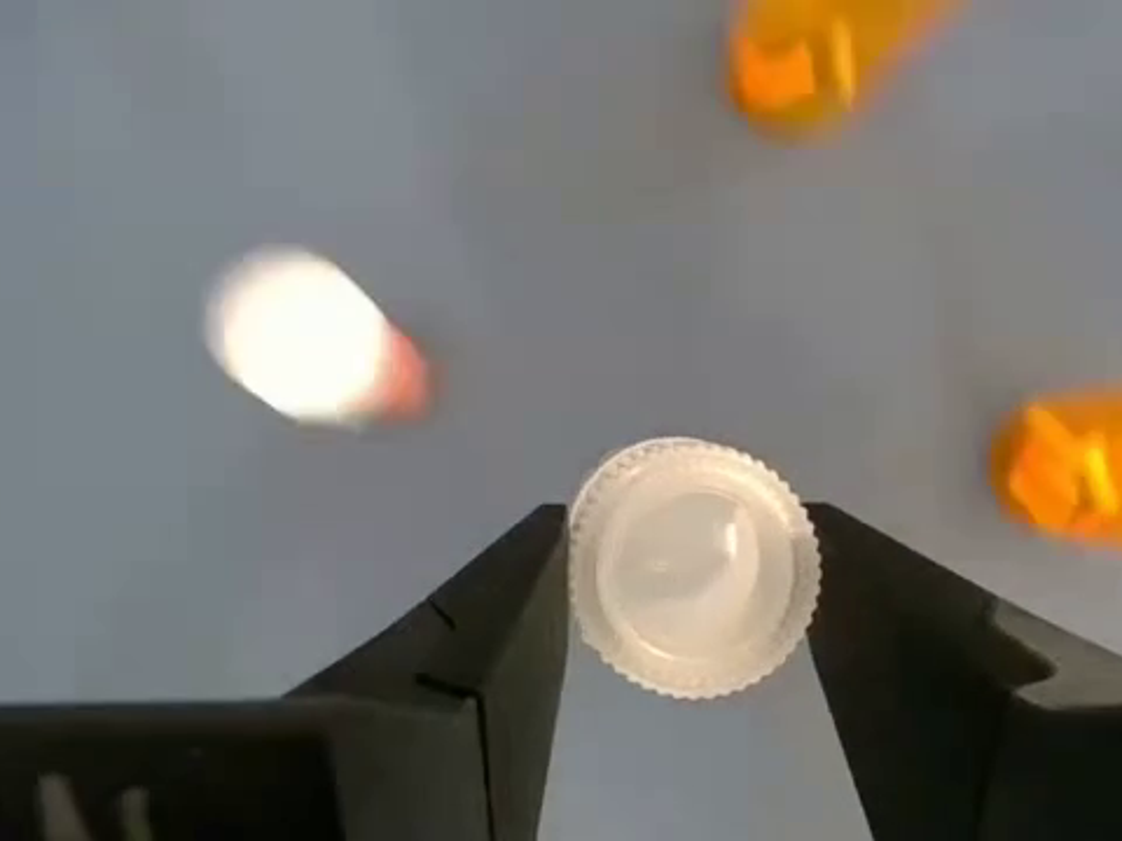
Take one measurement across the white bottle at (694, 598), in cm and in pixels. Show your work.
True size ≈ 3.2 cm
Endpoints: (694, 440), (694, 697)
Size in the image = 697 − 440 = 257 px
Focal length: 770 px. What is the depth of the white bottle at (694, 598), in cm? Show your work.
Depth = focal length × true size ÷ size in the image = 770 × 3.2 ÷ 257 = 9.6 cm
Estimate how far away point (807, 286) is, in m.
0.215
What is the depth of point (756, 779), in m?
0.207
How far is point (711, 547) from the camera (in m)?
0.096
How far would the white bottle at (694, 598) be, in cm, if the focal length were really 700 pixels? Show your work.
Depth = focal length × true size ÷ size in the image = 700 × 3.2 ÷ 257 = 8.7 cm
